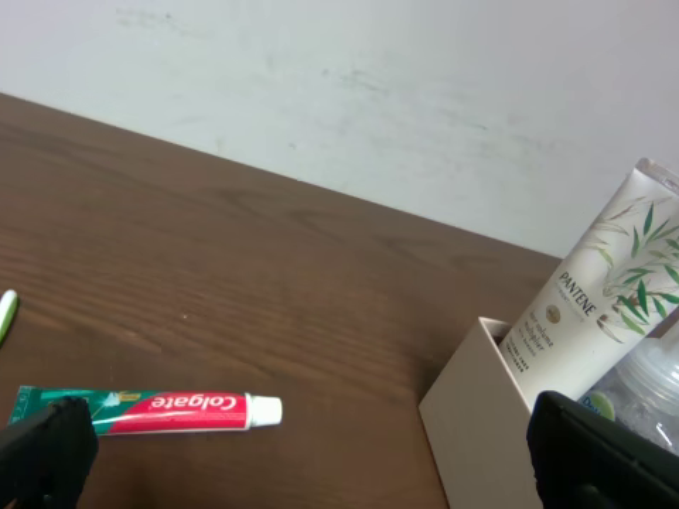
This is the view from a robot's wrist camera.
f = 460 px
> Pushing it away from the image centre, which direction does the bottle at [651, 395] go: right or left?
Right
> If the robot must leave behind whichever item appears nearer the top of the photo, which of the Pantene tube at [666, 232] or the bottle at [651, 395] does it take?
The bottle
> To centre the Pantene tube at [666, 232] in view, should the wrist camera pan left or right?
Right
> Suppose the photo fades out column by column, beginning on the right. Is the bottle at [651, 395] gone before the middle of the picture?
Yes
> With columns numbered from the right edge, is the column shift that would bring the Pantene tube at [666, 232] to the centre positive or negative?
Positive
